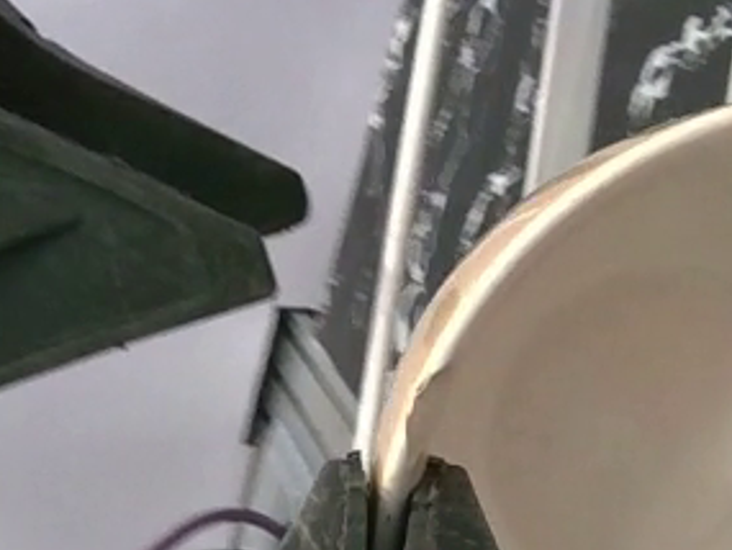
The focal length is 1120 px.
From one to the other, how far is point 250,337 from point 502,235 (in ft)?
1.87

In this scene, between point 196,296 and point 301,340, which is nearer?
point 196,296

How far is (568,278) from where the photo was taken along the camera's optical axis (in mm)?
153

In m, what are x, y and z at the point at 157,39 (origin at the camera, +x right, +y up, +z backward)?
(-0.109, 0.124, -0.616)

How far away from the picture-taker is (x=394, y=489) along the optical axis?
12.6cm

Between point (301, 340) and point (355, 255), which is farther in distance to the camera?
point (301, 340)

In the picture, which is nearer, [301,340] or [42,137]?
[42,137]

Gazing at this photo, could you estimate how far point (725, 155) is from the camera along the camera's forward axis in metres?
0.14

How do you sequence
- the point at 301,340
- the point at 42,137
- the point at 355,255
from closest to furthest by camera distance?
the point at 42,137, the point at 355,255, the point at 301,340

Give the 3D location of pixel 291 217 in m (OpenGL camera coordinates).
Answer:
(-0.018, 0.014, -0.276)

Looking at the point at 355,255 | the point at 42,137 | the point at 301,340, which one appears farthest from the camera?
the point at 301,340

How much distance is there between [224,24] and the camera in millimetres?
623

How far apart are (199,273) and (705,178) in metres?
0.09

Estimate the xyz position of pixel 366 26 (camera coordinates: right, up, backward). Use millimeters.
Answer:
(2, 139, -646)

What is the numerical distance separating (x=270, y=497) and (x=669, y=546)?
21.52 inches

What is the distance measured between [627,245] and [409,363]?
3.7 cm

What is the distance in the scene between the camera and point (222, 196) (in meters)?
0.27

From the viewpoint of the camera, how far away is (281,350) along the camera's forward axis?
2.347 ft

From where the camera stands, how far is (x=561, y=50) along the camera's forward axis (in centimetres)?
24.7

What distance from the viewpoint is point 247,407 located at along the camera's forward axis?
717 millimetres

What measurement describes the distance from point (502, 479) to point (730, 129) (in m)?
0.06

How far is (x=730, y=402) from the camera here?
0.551 ft

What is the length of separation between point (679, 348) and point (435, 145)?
396 millimetres
